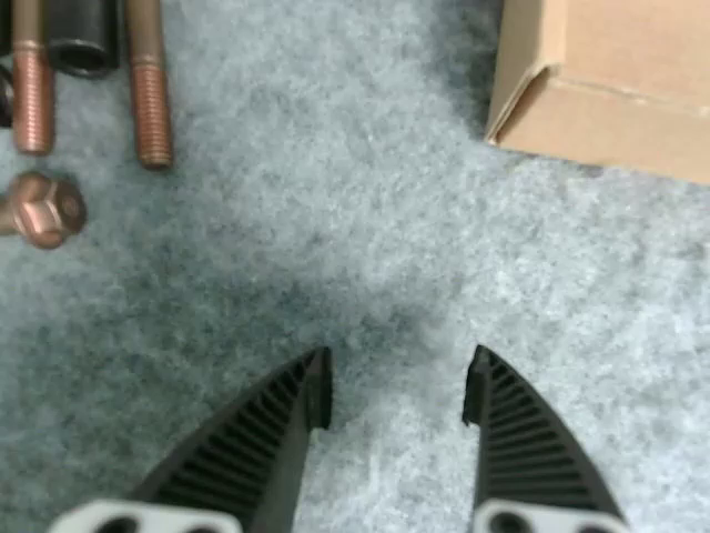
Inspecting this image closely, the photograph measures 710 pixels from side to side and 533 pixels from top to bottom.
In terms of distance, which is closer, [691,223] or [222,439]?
[222,439]

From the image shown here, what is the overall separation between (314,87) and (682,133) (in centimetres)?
9.4

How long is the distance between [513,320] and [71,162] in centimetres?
12.6

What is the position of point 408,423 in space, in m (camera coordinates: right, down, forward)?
(0.011, 0.041, 0.130)

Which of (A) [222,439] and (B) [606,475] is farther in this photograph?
(B) [606,475]

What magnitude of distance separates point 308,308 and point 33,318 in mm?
70

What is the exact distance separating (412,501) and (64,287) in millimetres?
105

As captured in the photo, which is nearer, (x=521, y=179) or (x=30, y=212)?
(x=30, y=212)

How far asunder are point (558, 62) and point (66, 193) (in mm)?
120

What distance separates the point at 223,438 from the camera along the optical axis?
0.091m

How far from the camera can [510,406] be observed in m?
0.102

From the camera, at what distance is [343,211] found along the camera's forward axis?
0.449 ft

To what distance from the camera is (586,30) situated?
0.484ft

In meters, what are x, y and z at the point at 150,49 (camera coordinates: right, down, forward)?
(-0.058, -0.058, 0.134)

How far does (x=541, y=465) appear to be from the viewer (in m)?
0.086

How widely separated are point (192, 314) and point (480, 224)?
8.1 cm

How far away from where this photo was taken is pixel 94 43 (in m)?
0.128

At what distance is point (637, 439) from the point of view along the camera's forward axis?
0.438 feet

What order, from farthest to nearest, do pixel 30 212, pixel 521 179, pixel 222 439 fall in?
1. pixel 521 179
2. pixel 30 212
3. pixel 222 439

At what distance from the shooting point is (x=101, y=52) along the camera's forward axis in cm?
12.9

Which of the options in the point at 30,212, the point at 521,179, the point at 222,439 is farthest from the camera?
the point at 521,179

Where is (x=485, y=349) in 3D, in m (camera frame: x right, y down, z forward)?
(0.028, 0.019, 0.119)

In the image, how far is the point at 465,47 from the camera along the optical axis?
0.477ft
